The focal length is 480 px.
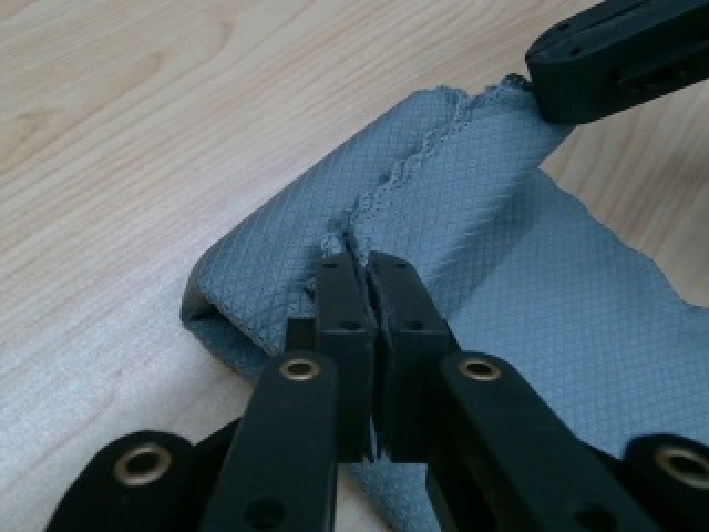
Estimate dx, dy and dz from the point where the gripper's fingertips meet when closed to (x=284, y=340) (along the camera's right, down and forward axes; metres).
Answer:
(-0.013, 0.007, -0.023)

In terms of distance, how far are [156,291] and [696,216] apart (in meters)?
0.199

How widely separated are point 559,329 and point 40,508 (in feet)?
0.480

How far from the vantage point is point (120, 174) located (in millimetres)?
149

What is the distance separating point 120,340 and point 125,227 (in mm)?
36

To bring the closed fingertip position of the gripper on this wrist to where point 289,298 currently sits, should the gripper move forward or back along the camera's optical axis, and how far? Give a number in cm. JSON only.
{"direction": "back", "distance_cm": 1.9}

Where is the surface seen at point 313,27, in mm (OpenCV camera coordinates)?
(-18, -101, 202)

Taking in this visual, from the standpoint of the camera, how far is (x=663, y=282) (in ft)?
0.564

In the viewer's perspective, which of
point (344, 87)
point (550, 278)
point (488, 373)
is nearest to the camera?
point (488, 373)

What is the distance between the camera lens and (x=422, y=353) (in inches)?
3.06

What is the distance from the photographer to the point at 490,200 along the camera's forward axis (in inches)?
4.77

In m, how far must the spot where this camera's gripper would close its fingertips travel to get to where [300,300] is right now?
0.021

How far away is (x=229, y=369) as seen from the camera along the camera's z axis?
125 millimetres

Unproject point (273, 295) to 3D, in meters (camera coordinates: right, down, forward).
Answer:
(-0.016, 0.006, 0.094)

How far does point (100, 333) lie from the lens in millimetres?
125

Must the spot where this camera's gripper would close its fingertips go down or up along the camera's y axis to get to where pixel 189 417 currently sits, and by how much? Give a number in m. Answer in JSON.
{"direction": "down", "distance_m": 0.031}

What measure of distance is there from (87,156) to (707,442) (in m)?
0.199

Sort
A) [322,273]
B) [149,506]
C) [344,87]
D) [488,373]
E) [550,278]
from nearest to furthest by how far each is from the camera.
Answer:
[149,506] → [488,373] → [322,273] → [550,278] → [344,87]

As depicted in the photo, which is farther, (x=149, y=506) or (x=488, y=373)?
(x=488, y=373)

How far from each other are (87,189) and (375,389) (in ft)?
0.381

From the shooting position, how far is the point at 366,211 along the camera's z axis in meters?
0.112

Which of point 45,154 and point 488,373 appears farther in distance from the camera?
point 45,154

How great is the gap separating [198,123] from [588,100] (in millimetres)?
121

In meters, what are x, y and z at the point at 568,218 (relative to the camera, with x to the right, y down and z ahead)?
(0.075, -0.017, 0.176)

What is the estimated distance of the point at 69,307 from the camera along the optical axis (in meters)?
0.126

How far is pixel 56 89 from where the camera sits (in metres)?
0.159
